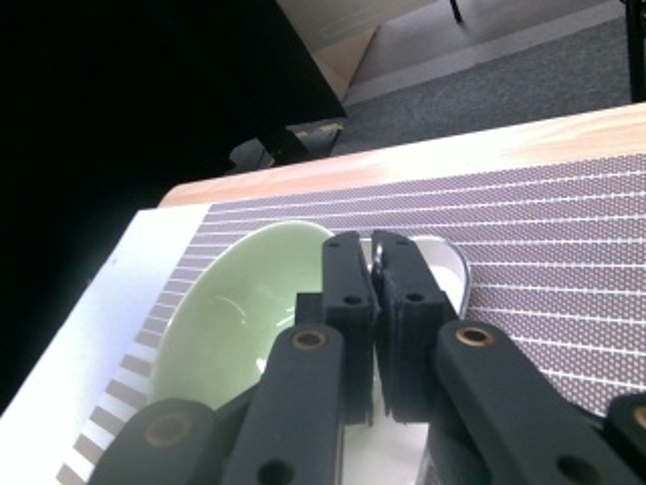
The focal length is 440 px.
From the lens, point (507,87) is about 1290 mm away.
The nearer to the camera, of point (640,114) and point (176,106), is point (640,114).
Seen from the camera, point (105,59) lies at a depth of 1299 mm.
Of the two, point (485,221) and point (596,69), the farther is point (596,69).
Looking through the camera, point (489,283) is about 216 mm away.
